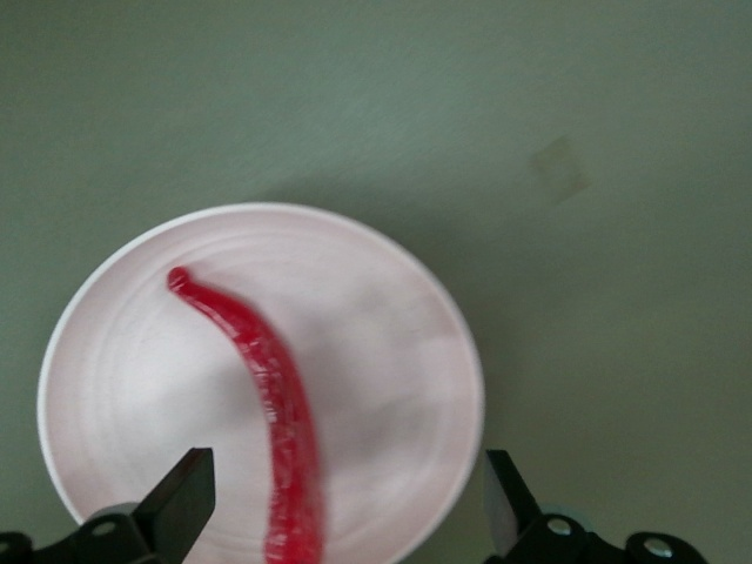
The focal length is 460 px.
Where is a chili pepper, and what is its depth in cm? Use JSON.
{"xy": [270, 398], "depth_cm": 21.7}
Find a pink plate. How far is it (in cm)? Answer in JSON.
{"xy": [118, 353], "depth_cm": 21.3}
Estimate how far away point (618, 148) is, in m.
0.224
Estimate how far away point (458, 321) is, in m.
0.210
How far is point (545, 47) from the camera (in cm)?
21.2
